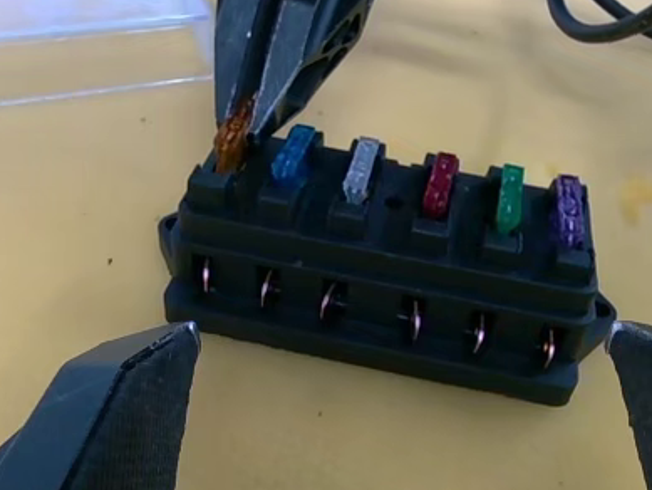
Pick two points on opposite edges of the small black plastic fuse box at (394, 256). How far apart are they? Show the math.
Actual size ~ 10.3 cm
Edges: (178, 211), (607, 301)
Size in the image = sqrt((607 - 178)**2 + (301 - 211)**2) = 438 px
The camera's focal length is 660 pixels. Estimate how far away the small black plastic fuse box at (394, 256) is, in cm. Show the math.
Depth = focal length * actual size / size in the image = 660 * 10.3 / 438 = 15.5 cm
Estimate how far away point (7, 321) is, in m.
0.154
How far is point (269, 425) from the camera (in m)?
0.146
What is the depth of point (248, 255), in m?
0.147
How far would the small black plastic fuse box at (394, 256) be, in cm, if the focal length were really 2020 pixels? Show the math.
Depth = focal length * actual size / size in the image = 2020 * 10.3 / 438 = 47.5 cm
